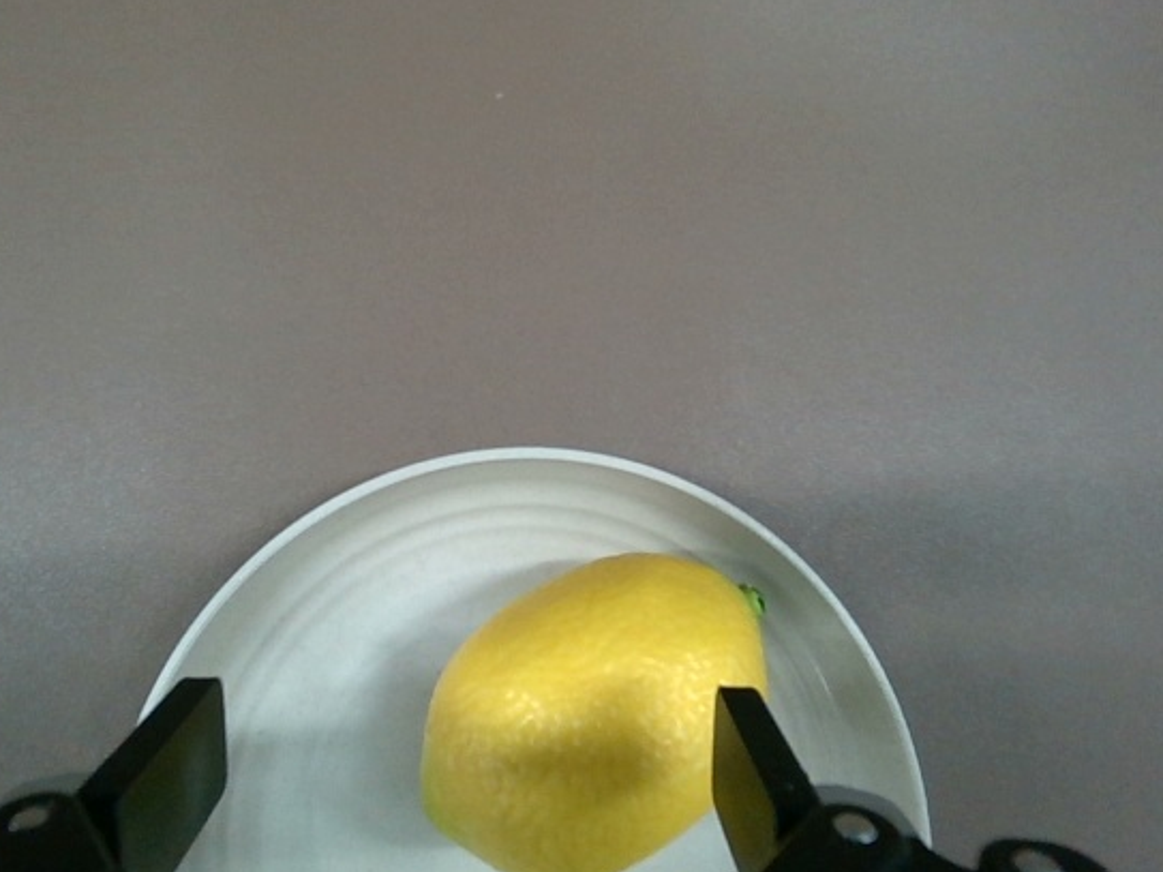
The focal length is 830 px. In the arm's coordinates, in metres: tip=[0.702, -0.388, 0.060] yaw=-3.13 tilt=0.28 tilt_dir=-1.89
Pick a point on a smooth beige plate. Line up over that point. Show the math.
Smooth beige plate: pixel (333, 633)
Going straight down, the gripper lands at: (470, 723)
Error right in the picture ~ -0.034 m
Error up in the picture ~ 0.014 m
Picture right, in the arm's axes = (cos(yaw), sin(yaw)) = (cos(-3.13), sin(-3.13)) = (-1.000, -0.012)
Picture up, in the arm's axes = (-sin(yaw), cos(yaw)) = (0.012, -1.000)
Move = error right * picture right + error up * picture up = -0.034 * (-1.000, -0.012) + 0.014 * (0.012, -1.000) = (0.034, -0.014) m
New position = tip + move = (0.702, -0.388) + (0.034, -0.014) = (0.736, -0.402) m
Length of the move = sqrt(0.034**2 + (-0.014)**2) = 0.037 m
Lined up before the move (within 0.02 m)? 0.037 >= 0.02, so no
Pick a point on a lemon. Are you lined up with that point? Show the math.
Lemon: pixel (566, 750)
Going straight down, the gripper lands at: (470, 723)
Error right in the picture ~ 0.019 m
Error up in the picture ~ -0.005 m
Picture right, in the arm's axes = (cos(yaw), sin(yaw)) = (cos(-3.13), sin(-3.13)) = (-1.000, -0.012)
Picture up, in the arm's axes = (-sin(yaw), cos(yaw)) = (0.012, -1.000)
Move = error right * picture right + error up * picture up = 0.019 * (-1.000, -0.012) + (-0.005) * (0.012, -1.000) = (-0.019, 0.005) m
New position = tip + move = (0.702, -0.388) + (-0.019, 0.005) = (0.683, -0.383) m
Length of the move = sqrt((-0.019)**2 + 0.005**2) = 0.01965 m
Lined up (within 0.02 m)? 0.01965 < 0.02, so yes
